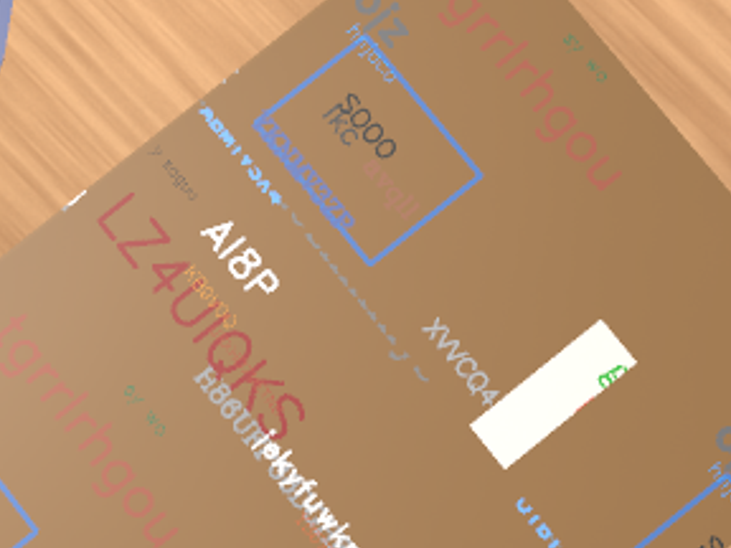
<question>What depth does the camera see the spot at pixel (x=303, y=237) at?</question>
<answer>about 52.1 cm</answer>
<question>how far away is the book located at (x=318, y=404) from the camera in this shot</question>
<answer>about 51.7 cm</answer>
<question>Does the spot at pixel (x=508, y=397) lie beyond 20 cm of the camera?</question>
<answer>yes</answer>
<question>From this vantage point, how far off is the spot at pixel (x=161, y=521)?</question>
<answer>about 51.6 cm</answer>
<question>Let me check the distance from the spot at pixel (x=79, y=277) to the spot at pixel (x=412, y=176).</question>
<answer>about 7.4 cm</answer>
